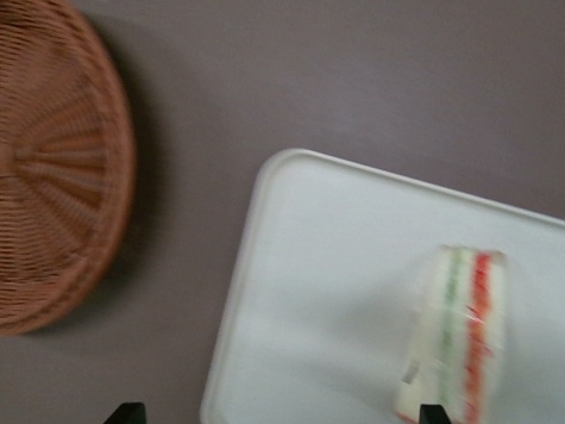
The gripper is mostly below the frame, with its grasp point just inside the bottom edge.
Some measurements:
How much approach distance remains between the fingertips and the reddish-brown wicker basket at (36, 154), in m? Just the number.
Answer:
0.248
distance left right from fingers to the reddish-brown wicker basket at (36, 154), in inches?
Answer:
left: 9.0
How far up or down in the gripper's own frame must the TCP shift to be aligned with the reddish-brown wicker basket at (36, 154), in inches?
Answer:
up: 4.1
